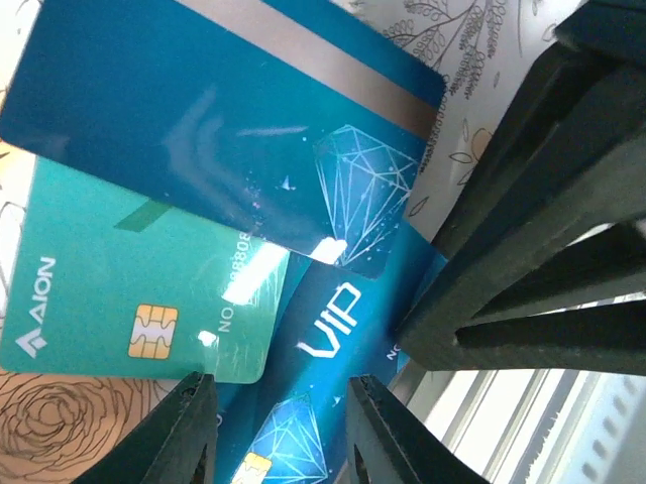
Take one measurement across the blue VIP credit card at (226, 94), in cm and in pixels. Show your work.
True size ≈ 8.5 cm
Endpoints: (36, 24), (418, 166)
Size in pixels = √((418 - 36)² + (166 - 24)²) = 408 px
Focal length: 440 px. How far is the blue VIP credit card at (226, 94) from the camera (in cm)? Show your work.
Distance from the camera = focal length × true size / size in pixels = 440 × 8.5 / 408 = 9.2 cm
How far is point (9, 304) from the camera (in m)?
0.077
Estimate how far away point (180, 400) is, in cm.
7.9
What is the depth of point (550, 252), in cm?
8.3
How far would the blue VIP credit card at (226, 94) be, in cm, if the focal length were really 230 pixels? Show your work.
Distance from the camera = focal length × true size / size in pixels = 230 × 8.5 / 408 = 4.8 cm
